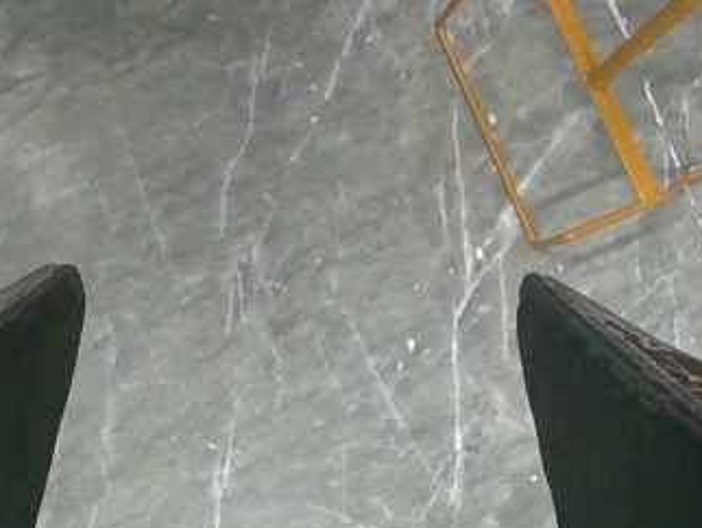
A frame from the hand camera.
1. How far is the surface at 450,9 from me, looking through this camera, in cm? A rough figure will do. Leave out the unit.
50
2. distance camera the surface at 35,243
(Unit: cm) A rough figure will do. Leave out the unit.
48
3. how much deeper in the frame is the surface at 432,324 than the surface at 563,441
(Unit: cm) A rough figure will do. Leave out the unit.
37
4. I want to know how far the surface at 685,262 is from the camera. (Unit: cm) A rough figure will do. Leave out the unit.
52
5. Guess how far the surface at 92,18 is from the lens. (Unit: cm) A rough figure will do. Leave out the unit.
50
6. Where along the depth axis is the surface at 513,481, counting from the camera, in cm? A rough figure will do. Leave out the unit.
50
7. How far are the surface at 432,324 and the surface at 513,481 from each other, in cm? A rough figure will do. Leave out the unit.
10
